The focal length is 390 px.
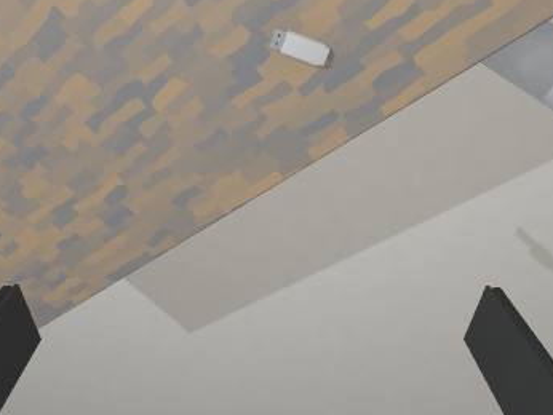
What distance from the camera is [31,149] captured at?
1.197 ft

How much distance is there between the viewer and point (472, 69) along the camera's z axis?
46.05 inches

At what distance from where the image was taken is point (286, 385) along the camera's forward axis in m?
2.121

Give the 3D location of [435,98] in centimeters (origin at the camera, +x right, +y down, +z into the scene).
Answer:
(49.5, -34.2, 122.4)

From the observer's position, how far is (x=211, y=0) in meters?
0.285

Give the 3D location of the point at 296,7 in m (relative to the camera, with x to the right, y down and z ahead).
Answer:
(0.014, -0.147, 0.284)

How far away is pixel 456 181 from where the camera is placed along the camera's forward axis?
1.379 m

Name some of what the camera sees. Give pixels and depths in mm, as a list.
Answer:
- plug [299, 47]: 291 mm

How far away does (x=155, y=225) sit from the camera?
406 mm

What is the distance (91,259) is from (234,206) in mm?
184

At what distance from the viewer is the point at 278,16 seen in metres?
0.288

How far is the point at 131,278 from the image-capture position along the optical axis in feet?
5.762

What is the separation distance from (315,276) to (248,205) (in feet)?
1.464
